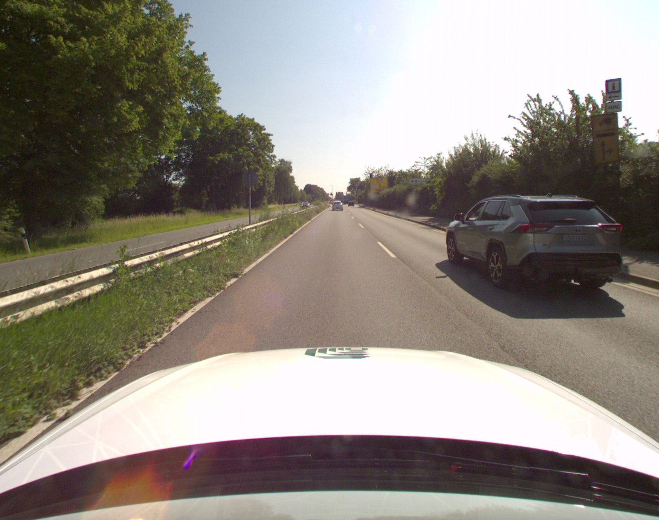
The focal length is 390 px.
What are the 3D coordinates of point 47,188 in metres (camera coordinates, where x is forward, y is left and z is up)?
(18.80, 13.92, 3.49)

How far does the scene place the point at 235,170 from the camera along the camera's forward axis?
199 ft

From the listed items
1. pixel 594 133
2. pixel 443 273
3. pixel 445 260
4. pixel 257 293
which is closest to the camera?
pixel 257 293

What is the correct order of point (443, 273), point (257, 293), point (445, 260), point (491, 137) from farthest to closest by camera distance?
point (491, 137), point (445, 260), point (443, 273), point (257, 293)

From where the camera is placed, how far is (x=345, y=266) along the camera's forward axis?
30.4 ft

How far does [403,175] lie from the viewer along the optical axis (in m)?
66.0

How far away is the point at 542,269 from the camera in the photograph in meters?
5.58

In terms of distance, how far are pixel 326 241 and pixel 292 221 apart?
22.9ft

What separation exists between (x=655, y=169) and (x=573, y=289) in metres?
7.13

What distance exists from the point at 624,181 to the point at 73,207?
25.2m

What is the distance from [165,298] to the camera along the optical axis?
530 centimetres

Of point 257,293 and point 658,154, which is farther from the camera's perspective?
point 658,154

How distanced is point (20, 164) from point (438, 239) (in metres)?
20.1

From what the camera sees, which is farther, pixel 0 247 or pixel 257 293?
pixel 0 247

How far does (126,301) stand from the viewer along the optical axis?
470cm

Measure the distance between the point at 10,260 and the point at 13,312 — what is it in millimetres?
14359

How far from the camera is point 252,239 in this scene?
11.3m

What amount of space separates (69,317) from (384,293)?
443 centimetres

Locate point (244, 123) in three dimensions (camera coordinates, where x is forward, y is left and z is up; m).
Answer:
(55.29, 12.68, 19.97)

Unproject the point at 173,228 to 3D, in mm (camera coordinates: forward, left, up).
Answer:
(29575, 11903, 2455)

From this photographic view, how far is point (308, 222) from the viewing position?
1132 inches

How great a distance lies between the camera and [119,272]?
5.35m
